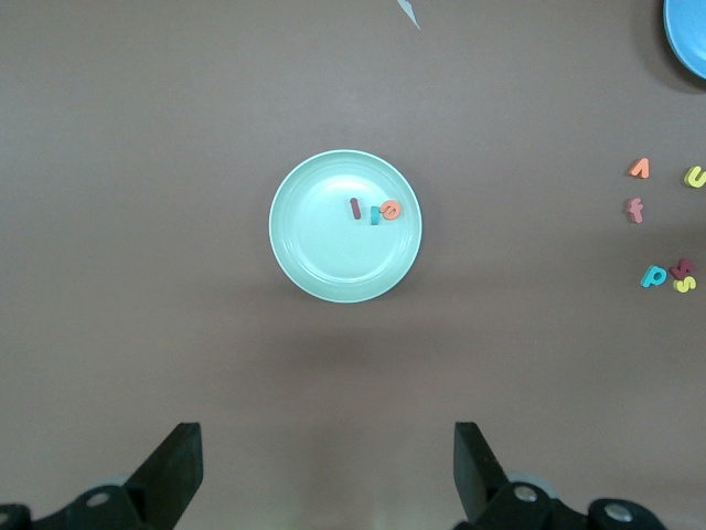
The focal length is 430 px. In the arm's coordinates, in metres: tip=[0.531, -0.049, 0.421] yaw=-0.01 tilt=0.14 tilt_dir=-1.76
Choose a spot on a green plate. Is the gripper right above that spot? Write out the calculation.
Green plate: at (344, 258)
Where the gripper would land: (356, 246)
Error right in the picture: about -0.016 m
Error up in the picture: about -0.017 m
Picture right, in the arm's axes = (cos(yaw), sin(yaw)) = (cos(-0.01), sin(-0.01)) = (1.000, -0.010)
Picture up, in the arm's axes = (-sin(yaw), cos(yaw)) = (0.010, 1.000)
Move = error right * picture right + error up * picture up = -0.016 * (1.000, -0.010) + (-0.017) * (0.010, 1.000) = (-0.016, -0.017) m
Target = tip + move = (0.531, -0.049) + (-0.016, -0.017) = (0.515, -0.066) m
Distance to move = sqrt((-0.016)^2 + (-0.017)^2) = 0.023 m
Lined up (within 0.02 m)? 0.023 >= 0.02, so no
